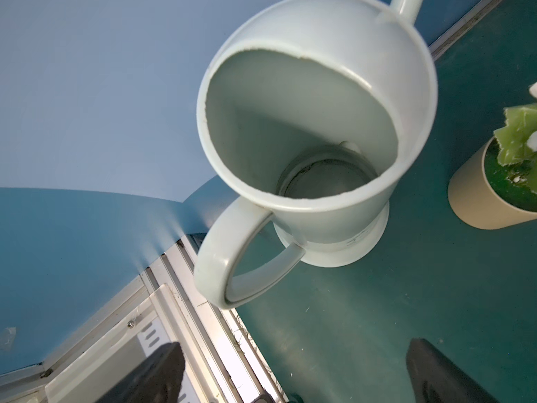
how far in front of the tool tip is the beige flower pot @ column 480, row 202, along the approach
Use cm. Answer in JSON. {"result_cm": 13.5}
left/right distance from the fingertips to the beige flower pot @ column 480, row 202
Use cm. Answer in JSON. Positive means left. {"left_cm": -17.3}
